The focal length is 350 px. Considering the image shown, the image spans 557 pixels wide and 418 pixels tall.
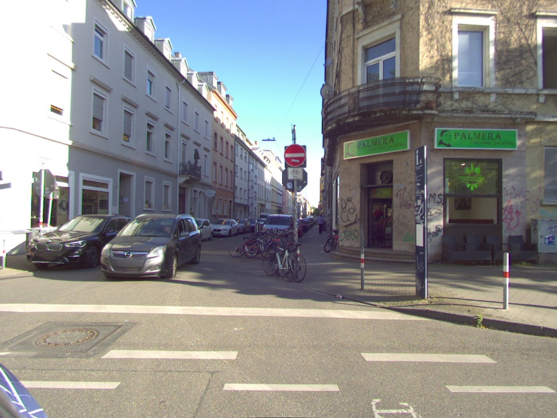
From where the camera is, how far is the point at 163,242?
28.9ft

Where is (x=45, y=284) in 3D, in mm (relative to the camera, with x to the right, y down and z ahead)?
(-5556, 1740, 8369)

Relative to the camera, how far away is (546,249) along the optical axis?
33.0ft

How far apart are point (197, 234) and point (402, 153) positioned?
7033 millimetres

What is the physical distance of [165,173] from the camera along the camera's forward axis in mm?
24357

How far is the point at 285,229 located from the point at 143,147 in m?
10.1

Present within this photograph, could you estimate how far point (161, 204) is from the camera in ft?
79.2

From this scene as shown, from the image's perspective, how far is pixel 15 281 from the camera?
28.8ft

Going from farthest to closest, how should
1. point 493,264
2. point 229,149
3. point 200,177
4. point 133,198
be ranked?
point 229,149
point 200,177
point 133,198
point 493,264

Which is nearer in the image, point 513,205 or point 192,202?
point 513,205

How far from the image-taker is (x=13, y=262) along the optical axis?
11.7 m

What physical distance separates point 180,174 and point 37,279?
1862cm

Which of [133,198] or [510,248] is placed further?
[133,198]

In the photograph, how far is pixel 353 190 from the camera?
12.3 meters

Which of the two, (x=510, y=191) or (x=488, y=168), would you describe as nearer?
(x=510, y=191)

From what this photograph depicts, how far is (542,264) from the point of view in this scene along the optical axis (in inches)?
398

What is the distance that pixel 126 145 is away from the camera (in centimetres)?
1989

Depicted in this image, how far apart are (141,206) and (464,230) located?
59.0ft

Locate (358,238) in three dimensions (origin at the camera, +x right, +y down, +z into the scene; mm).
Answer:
(2790, 1001, 12157)

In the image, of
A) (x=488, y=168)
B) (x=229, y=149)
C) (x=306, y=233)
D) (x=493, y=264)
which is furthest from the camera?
(x=229, y=149)

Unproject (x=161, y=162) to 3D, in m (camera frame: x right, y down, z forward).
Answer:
(-8.11, -3.12, 24.06)

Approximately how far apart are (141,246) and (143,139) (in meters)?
15.1

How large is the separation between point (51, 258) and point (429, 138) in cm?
1159
